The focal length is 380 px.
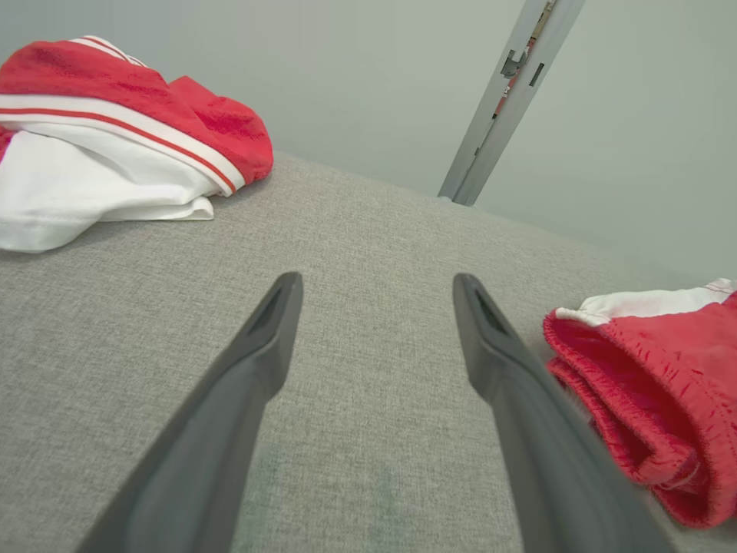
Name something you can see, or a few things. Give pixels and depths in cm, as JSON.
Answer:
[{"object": "metal post", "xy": [496, 100], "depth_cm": 59.6}]

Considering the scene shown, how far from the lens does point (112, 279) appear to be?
18.9cm

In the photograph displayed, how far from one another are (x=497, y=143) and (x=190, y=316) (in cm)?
60.8

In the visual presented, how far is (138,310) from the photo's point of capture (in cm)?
18.0

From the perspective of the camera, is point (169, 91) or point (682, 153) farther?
point (682, 153)

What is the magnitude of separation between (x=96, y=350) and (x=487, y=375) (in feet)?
0.54

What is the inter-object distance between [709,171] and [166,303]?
899 millimetres

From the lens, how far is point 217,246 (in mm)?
228

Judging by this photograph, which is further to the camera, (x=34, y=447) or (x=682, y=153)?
(x=682, y=153)

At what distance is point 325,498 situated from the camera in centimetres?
14.6

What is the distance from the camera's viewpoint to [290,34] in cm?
53.5

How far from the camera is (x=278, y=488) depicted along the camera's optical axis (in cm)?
14.4

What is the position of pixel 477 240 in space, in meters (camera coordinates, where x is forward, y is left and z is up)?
(0.336, -0.098, 0.033)

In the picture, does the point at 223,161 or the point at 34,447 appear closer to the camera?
the point at 34,447

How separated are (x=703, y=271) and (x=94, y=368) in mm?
1085

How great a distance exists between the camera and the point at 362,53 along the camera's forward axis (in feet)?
1.81

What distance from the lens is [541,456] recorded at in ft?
0.21

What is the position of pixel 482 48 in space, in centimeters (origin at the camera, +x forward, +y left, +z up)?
(54.6, -17.3, 34.4)
